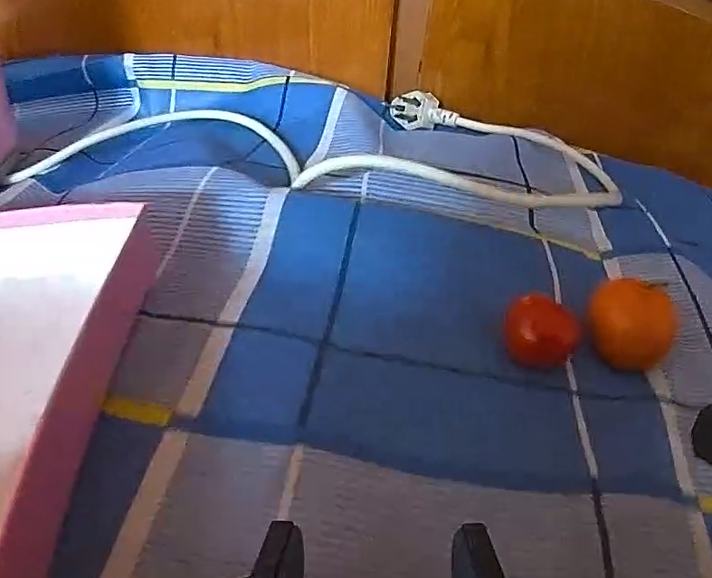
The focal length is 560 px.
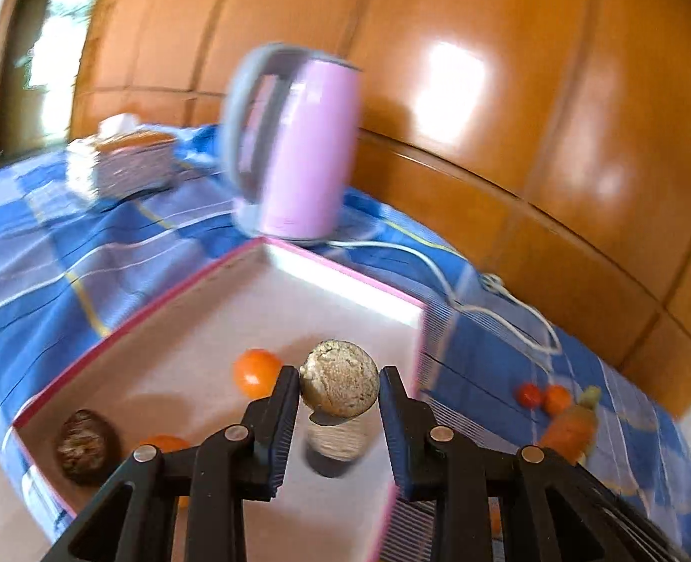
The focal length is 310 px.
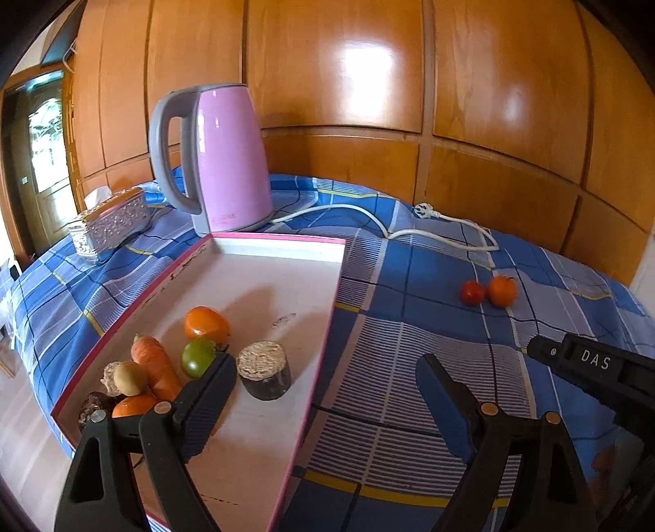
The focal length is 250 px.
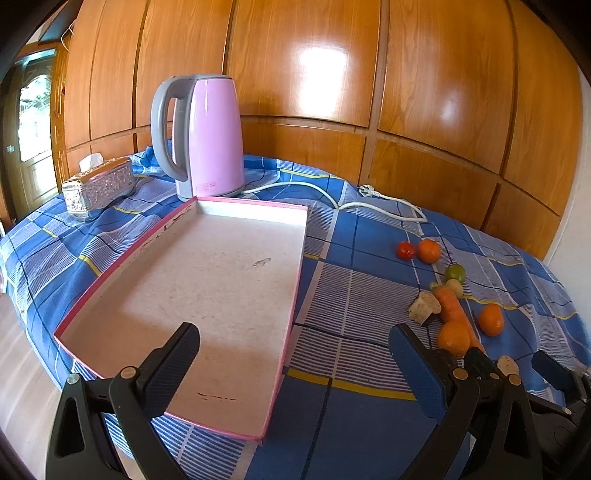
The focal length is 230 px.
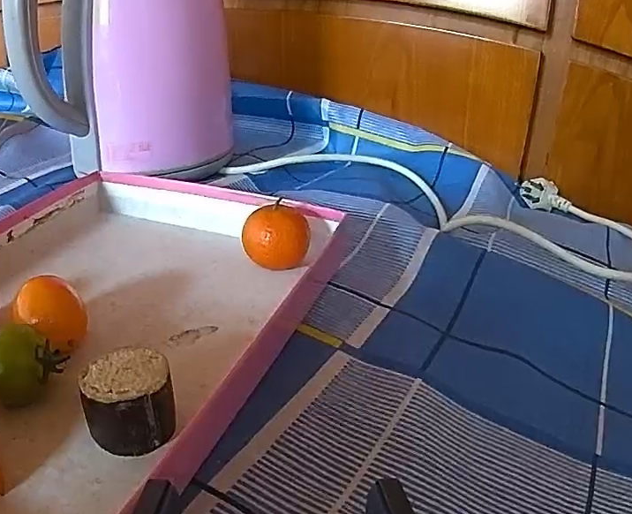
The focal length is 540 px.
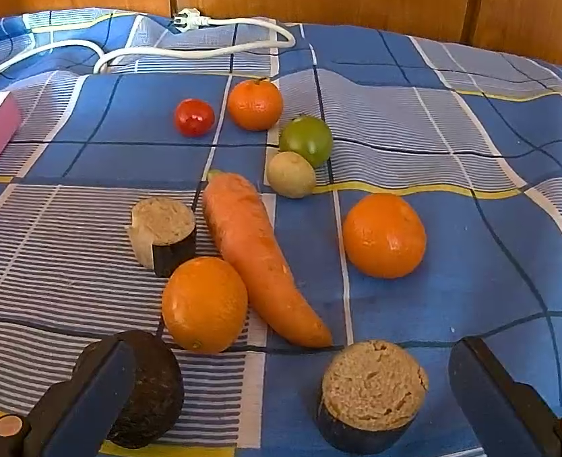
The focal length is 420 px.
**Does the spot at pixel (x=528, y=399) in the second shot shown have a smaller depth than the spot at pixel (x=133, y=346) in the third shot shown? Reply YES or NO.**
NO

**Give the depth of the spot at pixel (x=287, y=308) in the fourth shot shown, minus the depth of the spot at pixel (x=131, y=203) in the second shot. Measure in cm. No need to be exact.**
-17

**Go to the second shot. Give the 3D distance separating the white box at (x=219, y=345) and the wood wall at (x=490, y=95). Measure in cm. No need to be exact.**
52

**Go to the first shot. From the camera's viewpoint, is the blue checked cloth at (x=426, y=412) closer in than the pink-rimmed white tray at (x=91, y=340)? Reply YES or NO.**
NO

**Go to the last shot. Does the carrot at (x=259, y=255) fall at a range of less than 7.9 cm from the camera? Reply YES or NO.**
NO

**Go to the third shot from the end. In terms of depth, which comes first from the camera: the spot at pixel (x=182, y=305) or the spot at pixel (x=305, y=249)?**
spot at pixel (x=182, y=305)

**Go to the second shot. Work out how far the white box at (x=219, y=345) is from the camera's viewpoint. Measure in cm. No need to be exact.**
22

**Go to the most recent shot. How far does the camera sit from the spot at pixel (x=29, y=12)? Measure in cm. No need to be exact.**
44

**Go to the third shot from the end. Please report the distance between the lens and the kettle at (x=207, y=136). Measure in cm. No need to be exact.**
32

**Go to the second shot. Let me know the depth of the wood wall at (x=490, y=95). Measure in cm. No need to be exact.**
39

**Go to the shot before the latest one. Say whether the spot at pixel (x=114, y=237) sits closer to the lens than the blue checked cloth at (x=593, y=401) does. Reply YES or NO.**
NO

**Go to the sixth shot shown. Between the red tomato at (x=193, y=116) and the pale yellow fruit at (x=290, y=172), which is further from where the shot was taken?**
red tomato

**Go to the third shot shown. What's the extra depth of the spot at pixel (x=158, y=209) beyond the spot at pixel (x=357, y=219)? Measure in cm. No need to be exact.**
8

